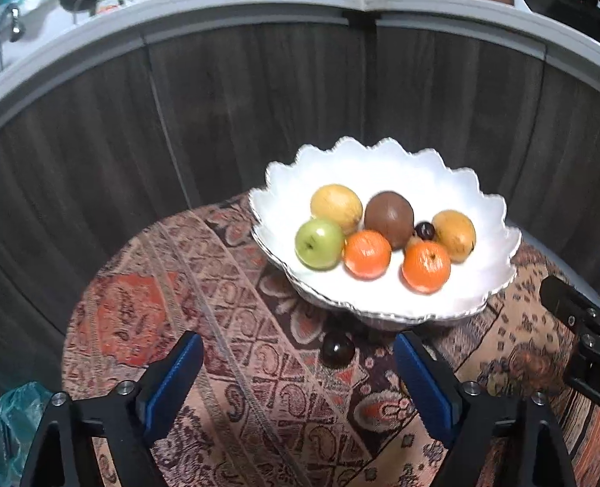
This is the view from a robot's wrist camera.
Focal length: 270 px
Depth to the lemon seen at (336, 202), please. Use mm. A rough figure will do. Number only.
267
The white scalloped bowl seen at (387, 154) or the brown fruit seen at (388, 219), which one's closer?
brown fruit
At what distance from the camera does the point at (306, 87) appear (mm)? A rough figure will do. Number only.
459
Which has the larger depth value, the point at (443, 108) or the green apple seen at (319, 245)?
point at (443, 108)
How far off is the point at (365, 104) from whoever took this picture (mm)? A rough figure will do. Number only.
557
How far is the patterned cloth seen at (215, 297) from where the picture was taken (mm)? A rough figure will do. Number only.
252
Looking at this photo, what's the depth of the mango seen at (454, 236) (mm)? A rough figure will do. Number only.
242
